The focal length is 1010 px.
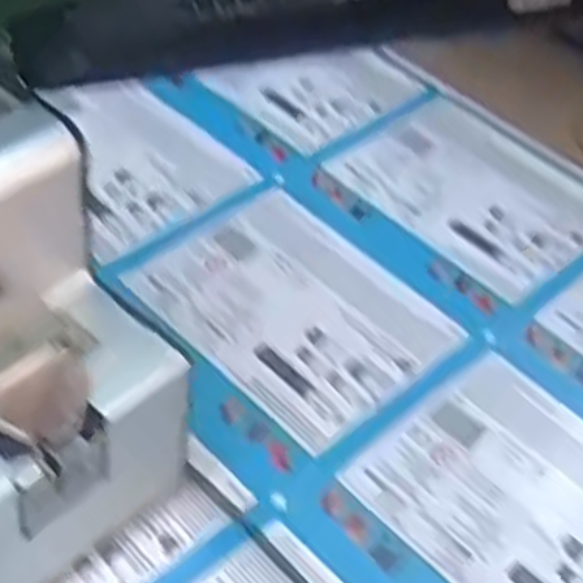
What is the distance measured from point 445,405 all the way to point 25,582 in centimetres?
19.5

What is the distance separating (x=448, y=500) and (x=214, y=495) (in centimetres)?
9.7

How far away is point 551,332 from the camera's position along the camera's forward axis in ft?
1.604

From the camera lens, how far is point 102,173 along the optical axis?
1.744 ft

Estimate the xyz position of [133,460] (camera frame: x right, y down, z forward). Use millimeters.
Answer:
(-62, 66, 394)

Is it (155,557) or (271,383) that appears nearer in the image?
(155,557)

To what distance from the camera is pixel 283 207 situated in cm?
53.4

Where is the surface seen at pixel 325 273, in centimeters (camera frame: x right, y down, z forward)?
(1.7, -0.9, 50.3)

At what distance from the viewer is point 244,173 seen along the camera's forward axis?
0.548 meters

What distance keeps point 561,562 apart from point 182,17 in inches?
9.99

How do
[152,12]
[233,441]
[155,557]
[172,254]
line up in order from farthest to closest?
1. [172,254]
2. [233,441]
3. [155,557]
4. [152,12]

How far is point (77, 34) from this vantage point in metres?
0.319

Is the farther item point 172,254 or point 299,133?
point 299,133

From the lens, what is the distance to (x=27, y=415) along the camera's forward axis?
319 mm

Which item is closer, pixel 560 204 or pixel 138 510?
pixel 138 510

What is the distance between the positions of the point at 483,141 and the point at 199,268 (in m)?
0.201

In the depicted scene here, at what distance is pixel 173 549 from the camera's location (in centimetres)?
38.9

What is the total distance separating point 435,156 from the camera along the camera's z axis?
57.8 centimetres

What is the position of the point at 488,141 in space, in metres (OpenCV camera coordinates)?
(0.115, -0.088, 0.597)

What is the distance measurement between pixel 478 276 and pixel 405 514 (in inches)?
5.85

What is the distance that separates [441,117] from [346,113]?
0.186 ft

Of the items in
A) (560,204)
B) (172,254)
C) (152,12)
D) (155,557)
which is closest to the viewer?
(152,12)

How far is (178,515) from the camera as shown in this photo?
0.396 meters
